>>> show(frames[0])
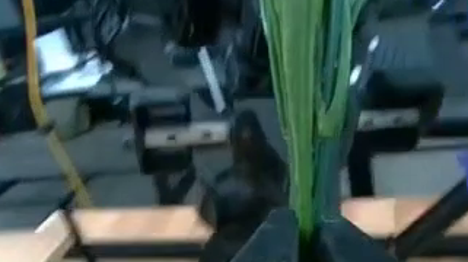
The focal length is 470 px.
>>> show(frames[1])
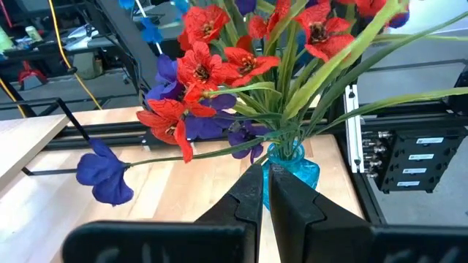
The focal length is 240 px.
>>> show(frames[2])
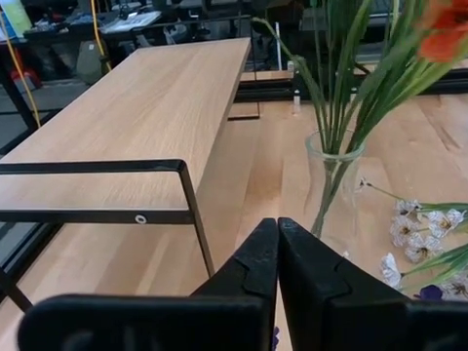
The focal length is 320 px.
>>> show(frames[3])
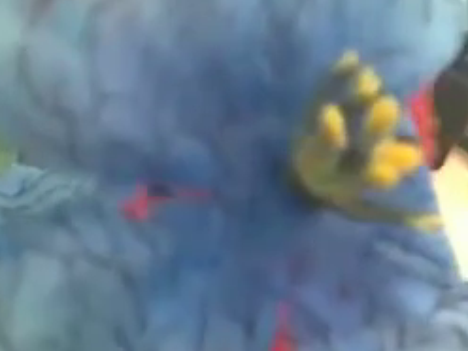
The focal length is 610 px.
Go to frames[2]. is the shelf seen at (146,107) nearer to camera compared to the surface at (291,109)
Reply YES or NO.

YES

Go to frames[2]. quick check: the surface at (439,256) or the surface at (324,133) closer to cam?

surface at (324,133)

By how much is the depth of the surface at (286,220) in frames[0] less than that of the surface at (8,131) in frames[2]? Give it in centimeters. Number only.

254

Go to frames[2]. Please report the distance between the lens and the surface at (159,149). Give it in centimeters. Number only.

27

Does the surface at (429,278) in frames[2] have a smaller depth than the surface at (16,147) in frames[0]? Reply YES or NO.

YES

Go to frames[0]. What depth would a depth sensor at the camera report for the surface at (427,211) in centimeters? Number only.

44

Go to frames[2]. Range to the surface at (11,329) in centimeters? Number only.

31

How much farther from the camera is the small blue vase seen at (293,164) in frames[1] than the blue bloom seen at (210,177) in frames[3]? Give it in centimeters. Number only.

22

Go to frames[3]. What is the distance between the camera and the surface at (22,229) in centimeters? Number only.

7

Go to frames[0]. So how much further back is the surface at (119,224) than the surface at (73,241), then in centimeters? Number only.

25

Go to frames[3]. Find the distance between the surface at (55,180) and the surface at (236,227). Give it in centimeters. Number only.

2

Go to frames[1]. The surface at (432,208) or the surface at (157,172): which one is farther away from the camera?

surface at (432,208)

